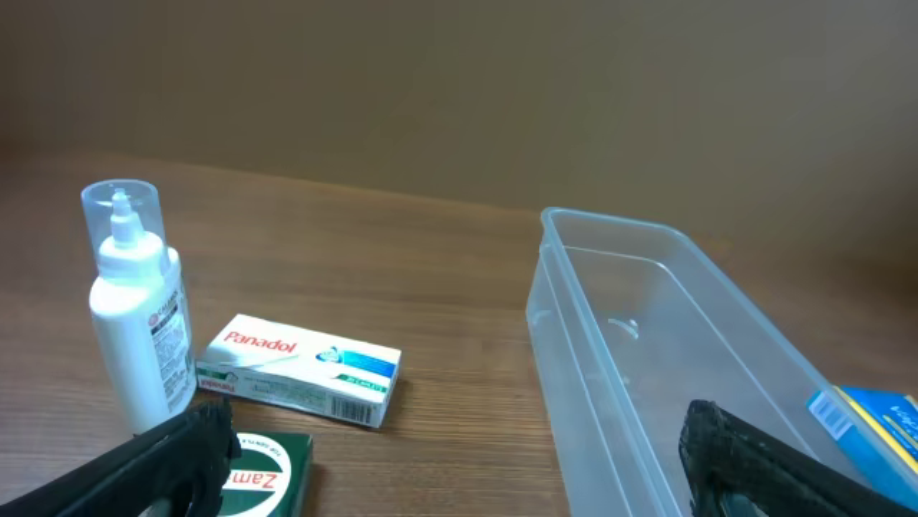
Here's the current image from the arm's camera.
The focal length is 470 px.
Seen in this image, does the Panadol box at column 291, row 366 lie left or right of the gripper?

left

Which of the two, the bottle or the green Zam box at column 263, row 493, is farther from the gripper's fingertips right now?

the bottle

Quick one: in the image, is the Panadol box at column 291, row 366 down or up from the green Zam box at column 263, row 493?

up

